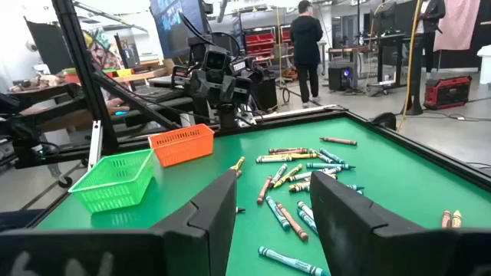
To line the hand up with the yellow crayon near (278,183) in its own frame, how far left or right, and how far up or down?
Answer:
Move 4.4 centimeters right and 18.3 centimeters down.
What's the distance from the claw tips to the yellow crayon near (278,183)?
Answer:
Around 35.7 centimeters, I'd say.
